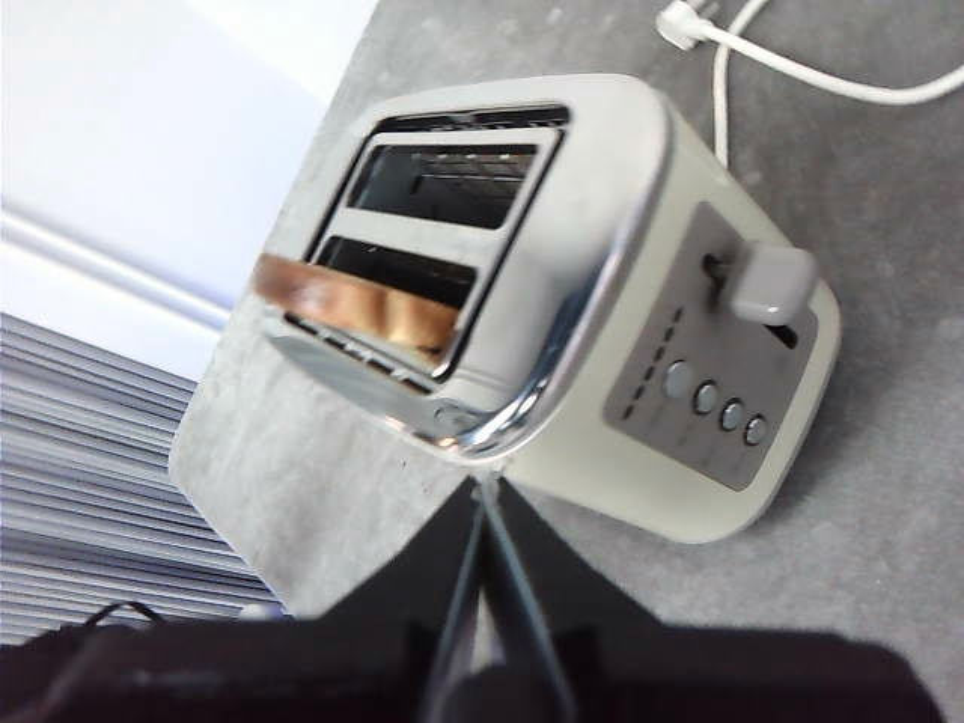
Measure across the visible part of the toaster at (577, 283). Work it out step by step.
Real span ≈ 28.4 cm
Endpoints: (323, 178), (824, 385)
Span in the image = √((824 − 323)² + (385 − 178)²) = 542 px
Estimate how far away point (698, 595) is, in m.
0.342
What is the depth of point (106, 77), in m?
1.267
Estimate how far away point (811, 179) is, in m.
0.383
